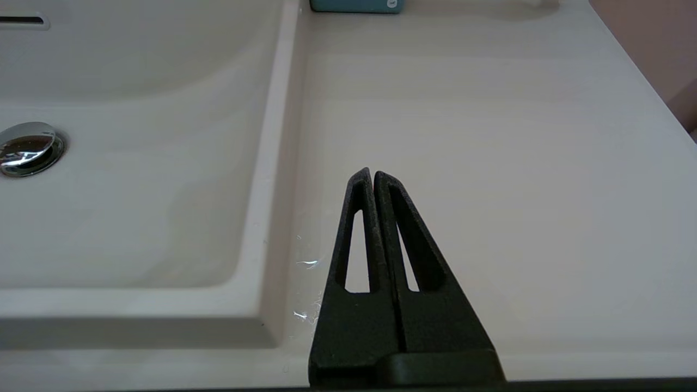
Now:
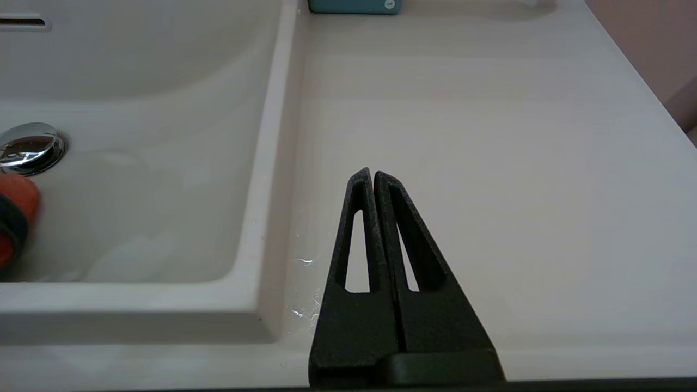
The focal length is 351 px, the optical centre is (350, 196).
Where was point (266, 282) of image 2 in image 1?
[267, 287]
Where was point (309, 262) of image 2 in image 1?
[312, 264]
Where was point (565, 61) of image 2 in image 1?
[568, 62]
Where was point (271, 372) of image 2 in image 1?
[273, 376]
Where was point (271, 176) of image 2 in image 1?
[273, 178]
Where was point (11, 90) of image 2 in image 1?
[9, 88]
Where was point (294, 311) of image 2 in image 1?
[296, 315]
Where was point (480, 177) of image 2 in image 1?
[483, 179]
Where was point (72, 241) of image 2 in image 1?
[72, 242]
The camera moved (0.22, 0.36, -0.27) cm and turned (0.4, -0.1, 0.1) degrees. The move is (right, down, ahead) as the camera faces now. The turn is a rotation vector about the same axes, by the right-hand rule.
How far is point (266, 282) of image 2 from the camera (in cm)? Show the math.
In image 1: (267, 287)
Lens distortion: small
With the camera's turn undone = (267, 287) rotated by (-0.4, 0.1, -0.1) degrees = (268, 290)
Disparity in y = 290 − 282 = 8 px, too small to triangulate
Depth ≈ 21.3 cm
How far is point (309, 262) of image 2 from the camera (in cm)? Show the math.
In image 1: (312, 264)
Lens distortion: small
With the camera's turn undone = (312, 264) rotated by (-0.4, 0.1, -0.1) degrees = (313, 267)
Disparity in y = 267 − 262 = 5 px, too small to triangulate
Depth ≈ 26.8 cm
